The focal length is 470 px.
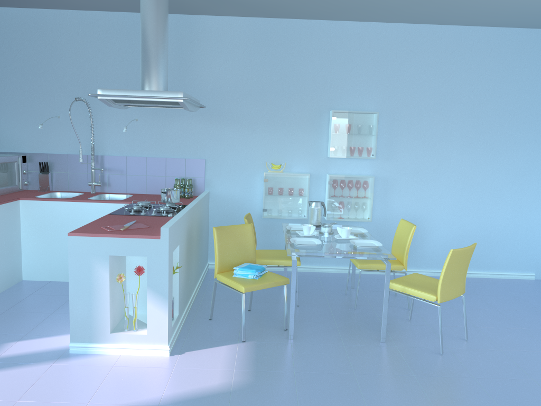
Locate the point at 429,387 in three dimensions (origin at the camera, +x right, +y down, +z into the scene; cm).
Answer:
(89, 104, 263)

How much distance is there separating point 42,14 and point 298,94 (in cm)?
258

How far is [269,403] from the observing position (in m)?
2.41

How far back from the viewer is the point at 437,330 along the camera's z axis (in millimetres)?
3450

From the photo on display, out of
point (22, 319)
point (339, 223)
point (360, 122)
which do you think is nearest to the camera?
point (22, 319)

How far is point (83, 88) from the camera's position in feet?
15.1

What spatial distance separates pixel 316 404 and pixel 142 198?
8.76 ft

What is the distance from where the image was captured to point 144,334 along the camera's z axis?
9.44ft

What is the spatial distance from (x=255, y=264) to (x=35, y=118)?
2843 millimetres

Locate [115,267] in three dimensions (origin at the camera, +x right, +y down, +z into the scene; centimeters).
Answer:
(-97, 40, 294)

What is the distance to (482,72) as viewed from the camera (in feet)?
15.1

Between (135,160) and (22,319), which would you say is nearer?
(22,319)

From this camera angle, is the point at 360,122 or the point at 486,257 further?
the point at 486,257

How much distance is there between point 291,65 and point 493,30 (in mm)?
1990

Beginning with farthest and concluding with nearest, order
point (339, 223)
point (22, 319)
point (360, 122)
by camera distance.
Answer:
point (339, 223) > point (360, 122) > point (22, 319)

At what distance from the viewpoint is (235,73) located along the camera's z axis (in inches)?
181

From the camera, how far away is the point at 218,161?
4699mm

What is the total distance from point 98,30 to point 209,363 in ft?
11.1

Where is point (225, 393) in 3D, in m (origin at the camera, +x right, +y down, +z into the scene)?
(-0.24, 1.01, 2.49)

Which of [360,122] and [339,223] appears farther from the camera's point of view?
[339,223]

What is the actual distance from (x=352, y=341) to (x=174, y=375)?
1.23 m

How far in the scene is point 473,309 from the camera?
3.91 m

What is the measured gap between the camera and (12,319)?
3.35 m
